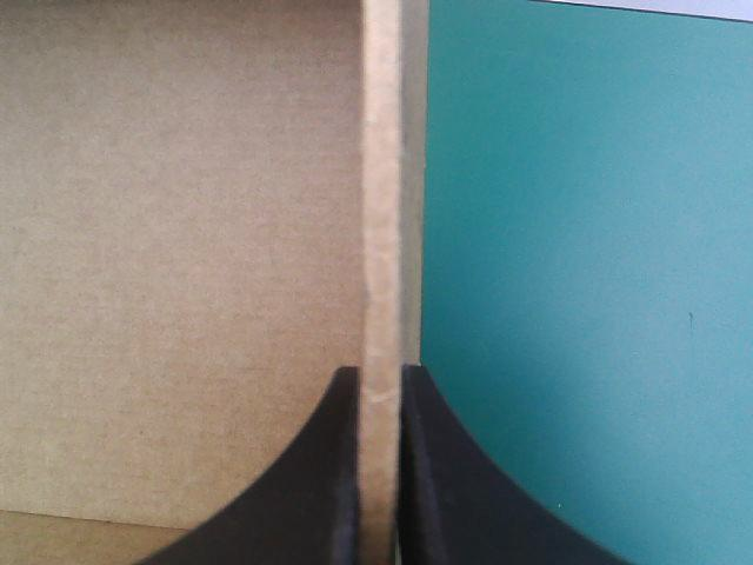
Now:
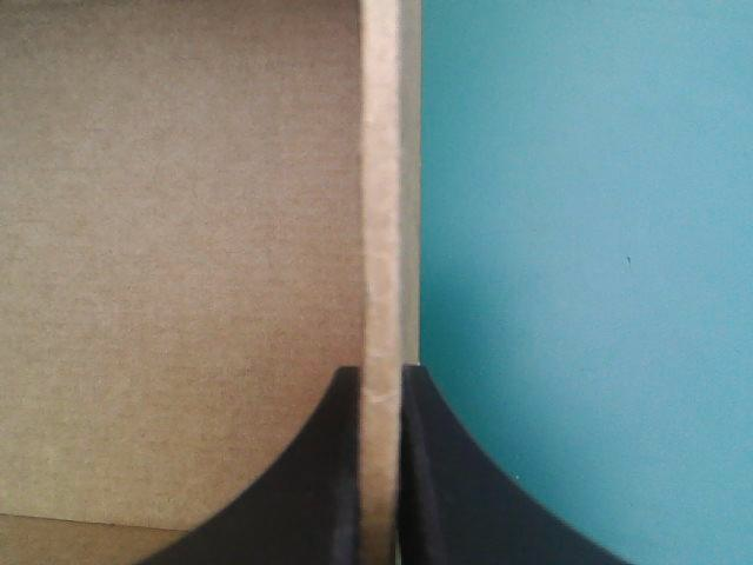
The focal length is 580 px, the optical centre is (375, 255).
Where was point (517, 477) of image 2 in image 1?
[556, 500]
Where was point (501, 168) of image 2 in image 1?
[574, 216]
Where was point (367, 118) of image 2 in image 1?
moved
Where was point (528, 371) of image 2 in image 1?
[579, 404]
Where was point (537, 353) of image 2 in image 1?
[588, 388]
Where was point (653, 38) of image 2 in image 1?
[734, 108]
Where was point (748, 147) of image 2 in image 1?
out of view
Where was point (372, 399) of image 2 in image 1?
moved
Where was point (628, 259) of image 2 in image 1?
[688, 311]
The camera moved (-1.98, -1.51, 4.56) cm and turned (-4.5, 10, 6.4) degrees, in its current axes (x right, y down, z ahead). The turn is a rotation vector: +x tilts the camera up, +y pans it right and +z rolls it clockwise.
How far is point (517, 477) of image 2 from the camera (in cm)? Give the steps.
Same point in image 1: (556, 500)
Lens distortion: small
Without the rotation = (556, 500) rotated by (4.5, -10, -6.4) degrees = (468, 425)
Shift in y = 425 − 477 = -52 px
Pixels from centre = 425 − 255 = 170 px
Depth = (focal length × move down − pixels from centre × move ahead) ÷ shift = (580 × (-1.51) − 170 × 4.56) ÷ (-52) = (-875.8 − 775.2) ÷ (-52) = -1651 ÷ (-52) = 31.8 cm
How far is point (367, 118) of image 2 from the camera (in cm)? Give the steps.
Same point in image 1: it moved, so can't triangulate
Depth by eye ≈ 7.7 cm
